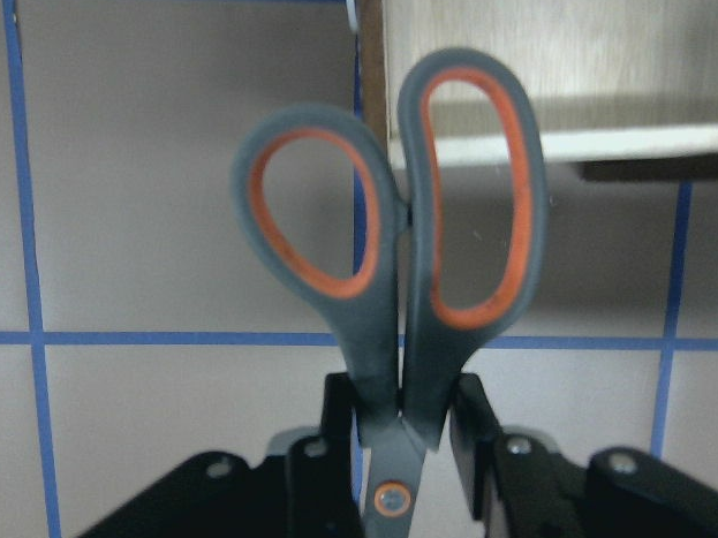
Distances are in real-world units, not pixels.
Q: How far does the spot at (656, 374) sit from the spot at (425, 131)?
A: 37.0 centimetres.
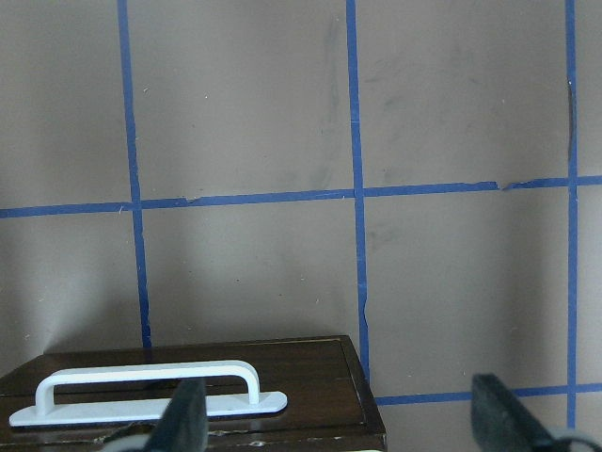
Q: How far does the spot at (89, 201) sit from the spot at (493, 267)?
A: 45.5 centimetres.
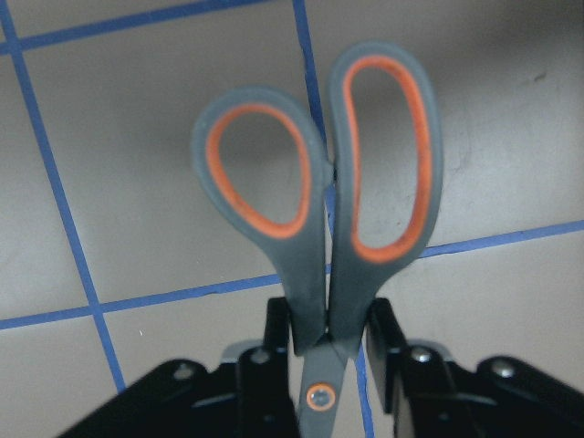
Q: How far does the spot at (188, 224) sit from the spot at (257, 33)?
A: 17.5 centimetres.
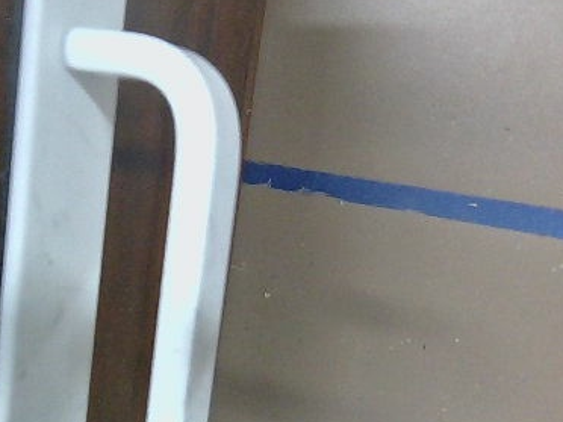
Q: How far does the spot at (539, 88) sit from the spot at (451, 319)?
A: 8.7 centimetres.
